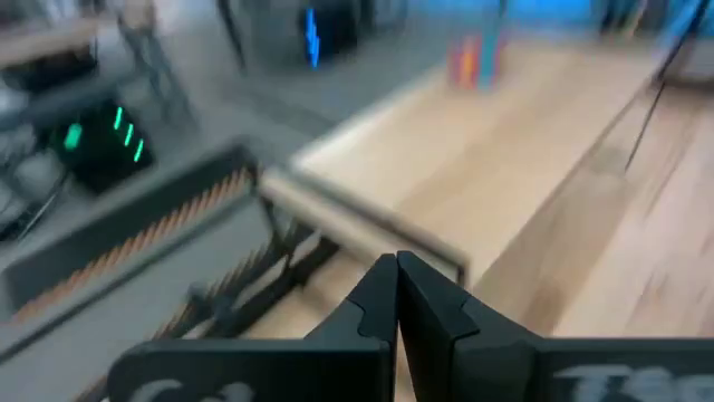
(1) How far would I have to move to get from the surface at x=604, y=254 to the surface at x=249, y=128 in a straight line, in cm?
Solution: Roughly 266 centimeters.
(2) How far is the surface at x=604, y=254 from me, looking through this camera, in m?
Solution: Roughly 0.37 meters.
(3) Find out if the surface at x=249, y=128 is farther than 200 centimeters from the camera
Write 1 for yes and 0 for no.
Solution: 1
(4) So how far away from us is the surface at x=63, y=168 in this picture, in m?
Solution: Roughly 2.41 meters.
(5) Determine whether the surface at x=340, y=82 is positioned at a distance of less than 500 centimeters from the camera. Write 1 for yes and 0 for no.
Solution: 1
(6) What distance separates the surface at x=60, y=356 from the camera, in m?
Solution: Roughly 1.44 meters.
